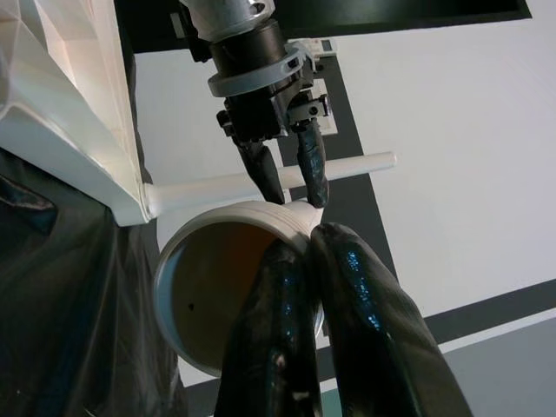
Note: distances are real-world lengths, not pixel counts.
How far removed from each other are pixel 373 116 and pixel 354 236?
87.7cm

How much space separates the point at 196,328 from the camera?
0.11 m

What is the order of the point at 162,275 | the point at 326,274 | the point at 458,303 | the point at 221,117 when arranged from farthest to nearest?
1. the point at 458,303
2. the point at 221,117
3. the point at 162,275
4. the point at 326,274

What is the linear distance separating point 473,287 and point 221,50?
853 millimetres

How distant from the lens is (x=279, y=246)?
88mm

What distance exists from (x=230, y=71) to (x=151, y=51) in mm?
699

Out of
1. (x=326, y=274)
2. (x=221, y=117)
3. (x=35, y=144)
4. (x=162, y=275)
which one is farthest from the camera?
(x=221, y=117)

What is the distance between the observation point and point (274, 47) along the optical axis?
0.23 metres

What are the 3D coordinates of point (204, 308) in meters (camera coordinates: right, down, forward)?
(-0.024, 0.033, 0.113)

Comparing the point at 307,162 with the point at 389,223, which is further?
the point at 389,223

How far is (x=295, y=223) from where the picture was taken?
96 mm

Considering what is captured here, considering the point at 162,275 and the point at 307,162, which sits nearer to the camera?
the point at 162,275

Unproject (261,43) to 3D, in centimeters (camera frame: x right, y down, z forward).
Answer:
(-1.1, -10.3, 22.6)

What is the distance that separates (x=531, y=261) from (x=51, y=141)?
1.06 meters

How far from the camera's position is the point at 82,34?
0.34 m

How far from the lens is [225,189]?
1.562ft

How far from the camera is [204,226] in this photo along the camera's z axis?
0.10 meters

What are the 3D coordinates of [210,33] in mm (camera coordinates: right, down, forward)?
(-43, -109, 224)

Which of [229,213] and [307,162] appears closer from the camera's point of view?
[229,213]

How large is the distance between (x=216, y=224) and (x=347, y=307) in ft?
0.19

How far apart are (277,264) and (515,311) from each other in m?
1.00

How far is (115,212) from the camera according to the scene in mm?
382

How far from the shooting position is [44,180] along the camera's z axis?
238 millimetres
